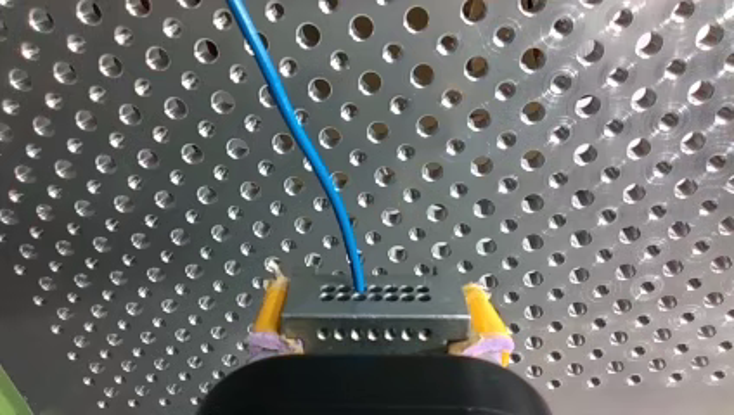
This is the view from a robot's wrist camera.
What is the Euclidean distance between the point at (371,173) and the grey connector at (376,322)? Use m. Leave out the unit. 0.11
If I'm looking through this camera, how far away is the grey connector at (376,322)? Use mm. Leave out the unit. 123
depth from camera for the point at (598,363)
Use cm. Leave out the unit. 26
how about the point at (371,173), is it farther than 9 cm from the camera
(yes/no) Yes.
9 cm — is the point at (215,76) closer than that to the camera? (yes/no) No.
